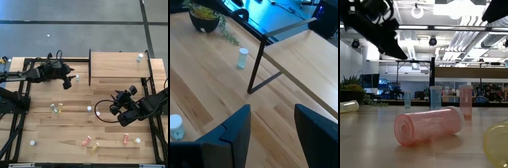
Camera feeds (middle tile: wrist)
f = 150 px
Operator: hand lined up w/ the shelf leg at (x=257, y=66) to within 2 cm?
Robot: no
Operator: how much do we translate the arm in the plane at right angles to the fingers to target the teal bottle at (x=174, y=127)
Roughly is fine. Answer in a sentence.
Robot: The offset is 16 cm left and 10 cm down.
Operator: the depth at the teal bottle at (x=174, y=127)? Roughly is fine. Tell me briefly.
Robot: Close to 25 cm.
